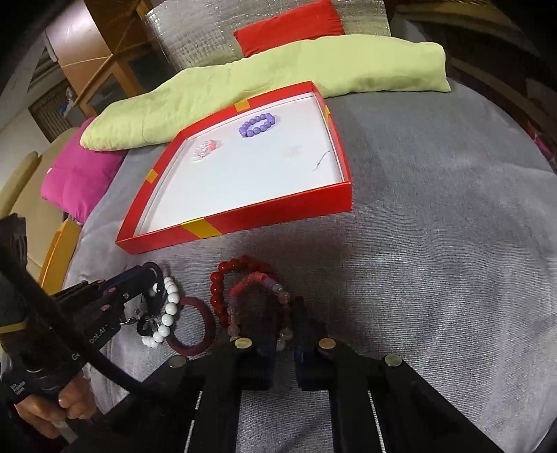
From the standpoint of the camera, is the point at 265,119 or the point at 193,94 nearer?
the point at 265,119

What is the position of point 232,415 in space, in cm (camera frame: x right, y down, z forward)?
(-1.4, 4.9, 4.6)

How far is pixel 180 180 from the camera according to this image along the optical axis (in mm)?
269

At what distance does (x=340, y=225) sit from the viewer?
0.509 ft

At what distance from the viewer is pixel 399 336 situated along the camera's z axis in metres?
0.103

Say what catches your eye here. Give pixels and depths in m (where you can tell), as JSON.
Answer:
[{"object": "white bead bracelet", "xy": [169, 313]}, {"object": "green folded cushion", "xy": [278, 66], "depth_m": 0.298}, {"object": "dark red bead bracelet", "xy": [219, 277]}, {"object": "mixed pink-mauve bead bracelet", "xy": [257, 282]}, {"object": "pink-white bead bracelet", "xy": [205, 149]}, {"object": "purple bead bracelet", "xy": [257, 125]}]

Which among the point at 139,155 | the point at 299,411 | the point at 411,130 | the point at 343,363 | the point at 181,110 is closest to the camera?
the point at 343,363

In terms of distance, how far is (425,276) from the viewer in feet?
0.376

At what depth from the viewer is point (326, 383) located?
68mm

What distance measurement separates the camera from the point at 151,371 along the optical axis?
0.451 ft

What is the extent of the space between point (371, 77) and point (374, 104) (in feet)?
0.201

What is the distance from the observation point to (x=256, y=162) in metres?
0.225

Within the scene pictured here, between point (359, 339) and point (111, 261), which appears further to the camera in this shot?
point (111, 261)

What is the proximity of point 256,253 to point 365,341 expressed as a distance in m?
0.101

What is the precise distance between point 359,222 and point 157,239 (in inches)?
7.42

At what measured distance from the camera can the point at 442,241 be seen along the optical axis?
4.85 inches

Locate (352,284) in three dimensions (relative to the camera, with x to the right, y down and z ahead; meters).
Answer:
(0.045, 0.025, 0.129)

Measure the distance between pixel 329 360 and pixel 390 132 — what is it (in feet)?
0.797
